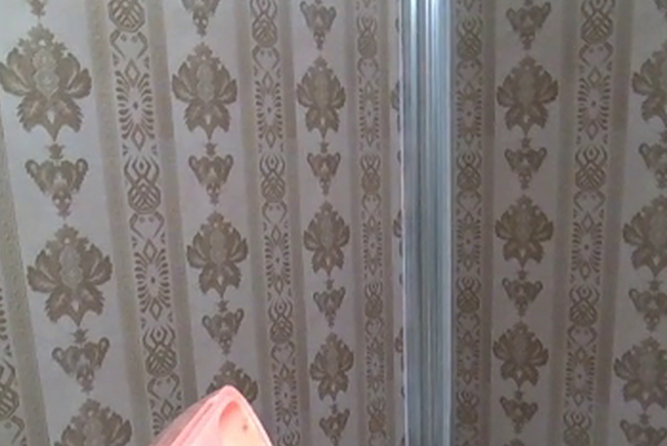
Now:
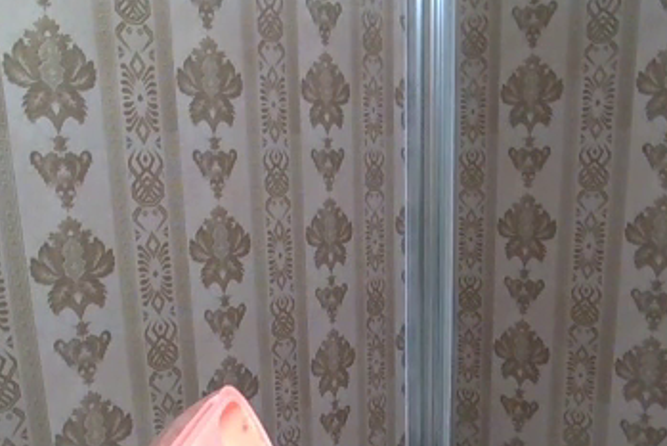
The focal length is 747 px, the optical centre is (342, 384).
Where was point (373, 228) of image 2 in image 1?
[370, 232]
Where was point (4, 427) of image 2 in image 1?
[3, 436]
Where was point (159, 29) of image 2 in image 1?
[154, 36]
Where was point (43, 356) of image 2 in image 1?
[41, 364]
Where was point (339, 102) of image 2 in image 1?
[334, 106]
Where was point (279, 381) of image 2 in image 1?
[278, 386]
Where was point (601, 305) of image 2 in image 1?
[599, 305]
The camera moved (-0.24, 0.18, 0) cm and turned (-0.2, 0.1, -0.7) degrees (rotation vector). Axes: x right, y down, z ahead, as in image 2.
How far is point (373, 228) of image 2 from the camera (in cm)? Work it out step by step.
Match in image 1: (370, 232)
Lens distortion: small
Corrected for the turn = (370, 232) rotated by (0.2, -0.1, 0.7) degrees = (371, 230)
Disparity in x = 371 - 373 = -2 px, too small to triangulate
Estimated depth ≈ 80.5 cm
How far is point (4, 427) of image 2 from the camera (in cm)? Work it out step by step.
Match in image 1: (3, 436)
Lens distortion: small
Corrected for the turn = (3, 436) rotated by (0.2, -0.1, 0.7) degrees = (1, 429)
Disparity in x = 1 - 4 = -3 px, too small to triangulate
Estimated depth ≈ 53.7 cm
